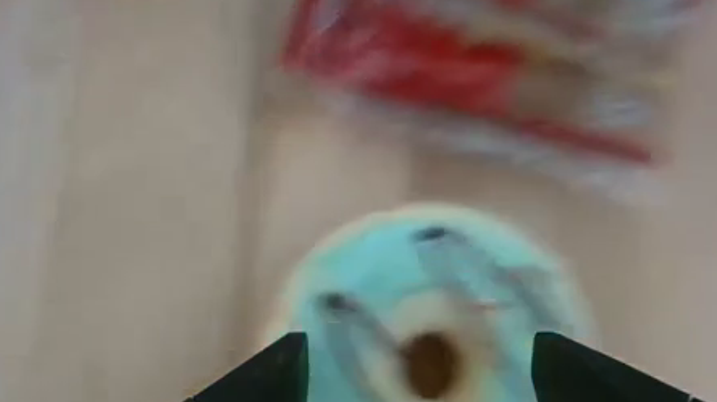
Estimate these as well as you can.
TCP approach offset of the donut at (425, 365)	1.0 cm
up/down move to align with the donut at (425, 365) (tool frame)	0.9 cm down
